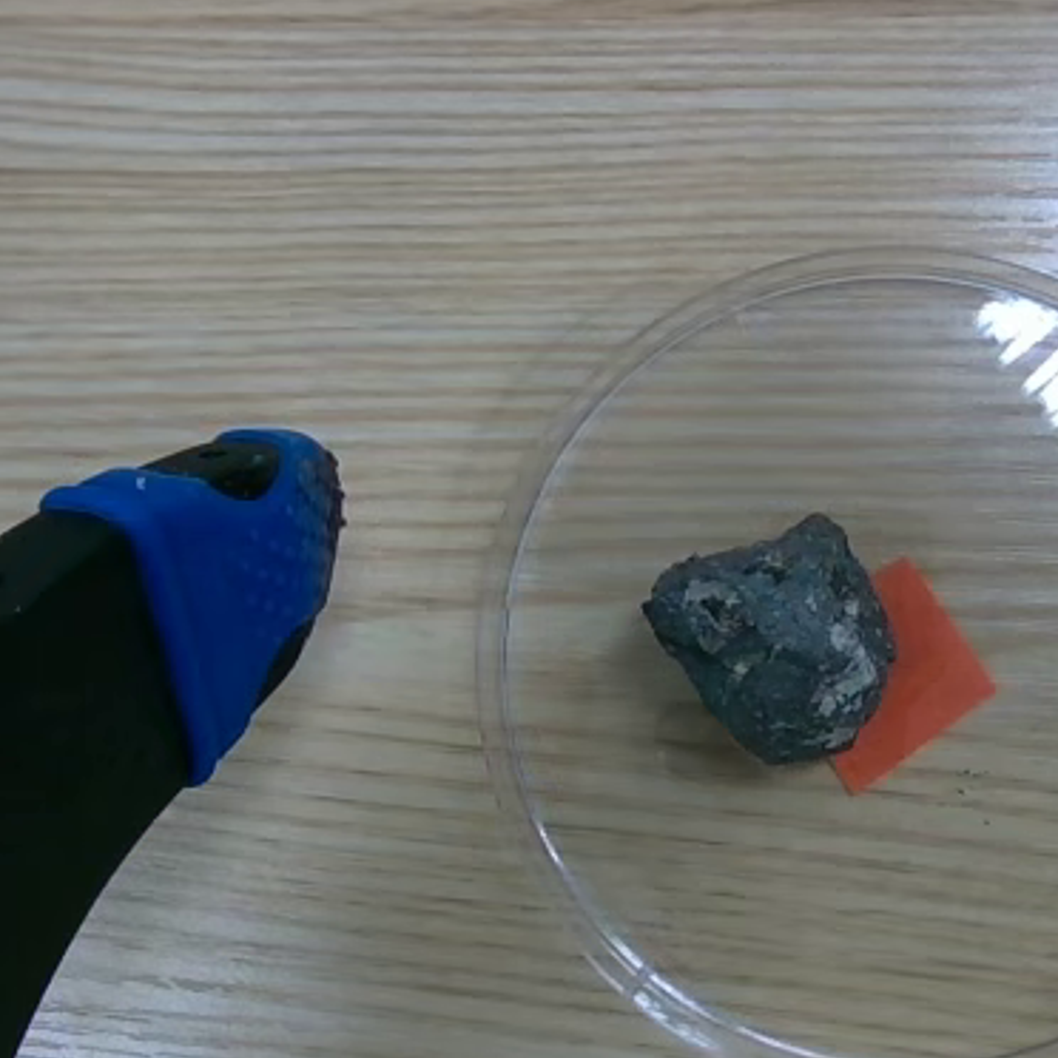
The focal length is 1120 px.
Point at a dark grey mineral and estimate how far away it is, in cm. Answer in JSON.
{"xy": [777, 632], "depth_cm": 11.5}
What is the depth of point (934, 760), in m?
0.129
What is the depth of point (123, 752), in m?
0.086
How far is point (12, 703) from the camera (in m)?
0.073
